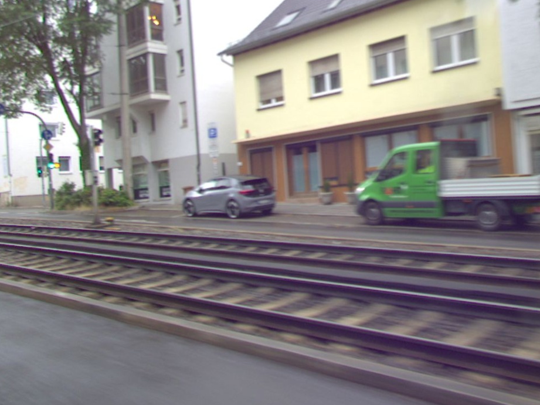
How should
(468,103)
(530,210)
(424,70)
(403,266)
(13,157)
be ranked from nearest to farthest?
(403,266), (530,210), (468,103), (424,70), (13,157)

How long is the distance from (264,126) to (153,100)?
790 cm

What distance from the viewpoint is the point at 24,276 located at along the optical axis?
10.2 metres

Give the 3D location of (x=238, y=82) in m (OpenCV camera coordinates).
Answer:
(-1.46, -5.58, 28.11)

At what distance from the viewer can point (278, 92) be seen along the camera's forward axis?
86.6 feet

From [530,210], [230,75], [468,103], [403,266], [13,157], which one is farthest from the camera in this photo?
[13,157]

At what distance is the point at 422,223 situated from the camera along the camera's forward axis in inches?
670

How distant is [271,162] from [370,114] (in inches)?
239

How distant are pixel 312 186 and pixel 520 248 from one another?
14831 millimetres

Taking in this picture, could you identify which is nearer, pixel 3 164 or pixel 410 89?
pixel 410 89

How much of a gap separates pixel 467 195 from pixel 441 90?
22.8 ft

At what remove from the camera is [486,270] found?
8715mm

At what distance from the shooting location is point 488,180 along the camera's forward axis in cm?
1369

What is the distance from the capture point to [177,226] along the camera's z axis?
20784 mm

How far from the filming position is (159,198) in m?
34.5

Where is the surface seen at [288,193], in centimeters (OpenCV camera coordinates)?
(89, -39, 2608)

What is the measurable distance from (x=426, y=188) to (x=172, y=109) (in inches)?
787

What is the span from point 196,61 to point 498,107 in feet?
56.3

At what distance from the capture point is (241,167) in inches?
1108

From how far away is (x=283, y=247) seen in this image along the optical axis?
40.2ft

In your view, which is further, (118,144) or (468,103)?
(118,144)

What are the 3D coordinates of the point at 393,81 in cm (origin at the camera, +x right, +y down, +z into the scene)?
(465, -441, 2147)

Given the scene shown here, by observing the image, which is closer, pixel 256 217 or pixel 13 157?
pixel 256 217
